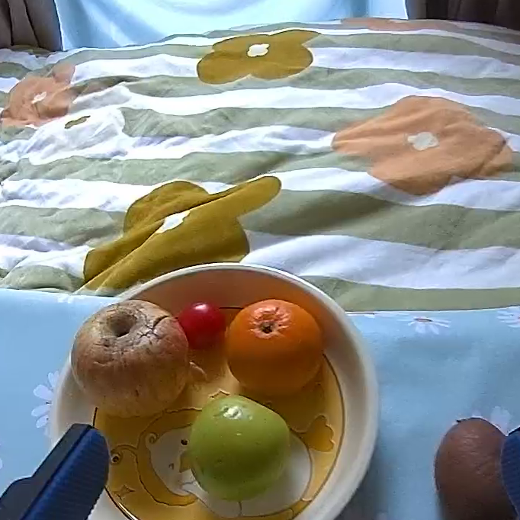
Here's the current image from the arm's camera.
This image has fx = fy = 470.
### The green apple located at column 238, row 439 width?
2.0 inches

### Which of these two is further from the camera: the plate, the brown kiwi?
the plate

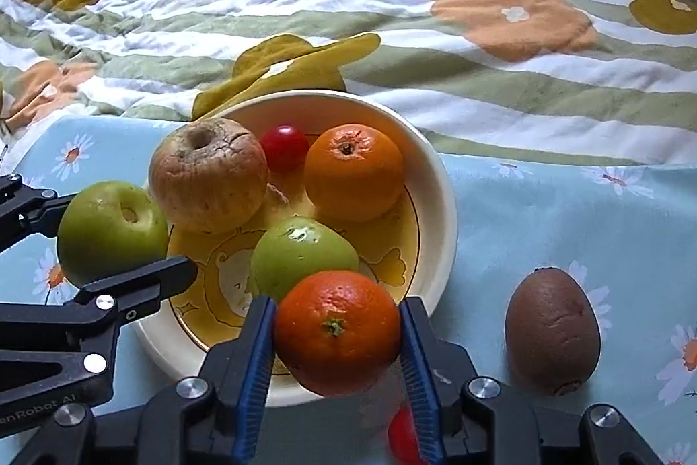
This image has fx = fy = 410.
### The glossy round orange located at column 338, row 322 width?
1.3 inches

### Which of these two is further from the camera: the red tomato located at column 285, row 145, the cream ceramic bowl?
the red tomato

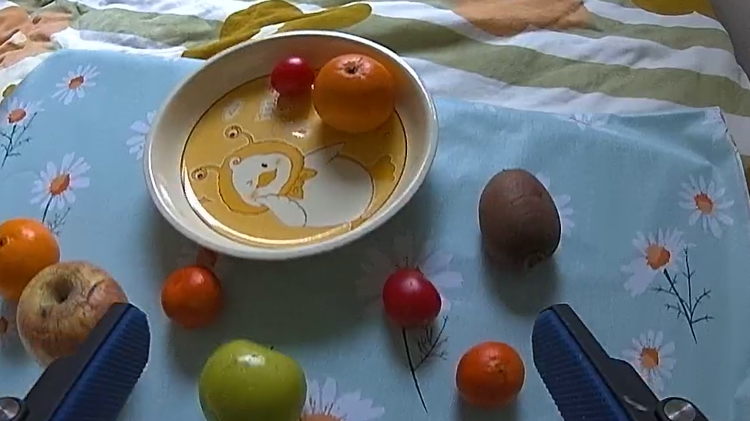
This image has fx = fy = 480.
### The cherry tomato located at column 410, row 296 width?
1.3 inches

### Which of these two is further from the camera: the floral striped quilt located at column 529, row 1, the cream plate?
the floral striped quilt

